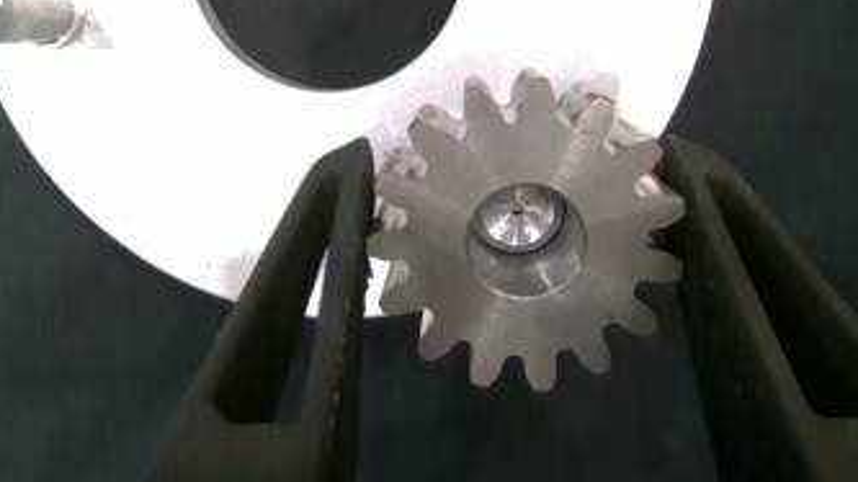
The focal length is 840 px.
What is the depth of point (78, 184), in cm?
16.2
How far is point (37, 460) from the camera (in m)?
0.185
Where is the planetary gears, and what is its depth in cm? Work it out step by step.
Location: (524, 235)
Edges: (516, 357), (539, 77)
Apparent size = sqrt((539 - 516)^2 + (357 - 77)^2) = 281 px
Real size: about 3.7 cm
Depth = focal length * real size / apparent size = 840 * 3.7 / 281 = 11.1 cm
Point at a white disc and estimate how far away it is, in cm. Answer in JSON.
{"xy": [119, 101], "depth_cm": 15.9}
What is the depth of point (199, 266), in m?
0.165
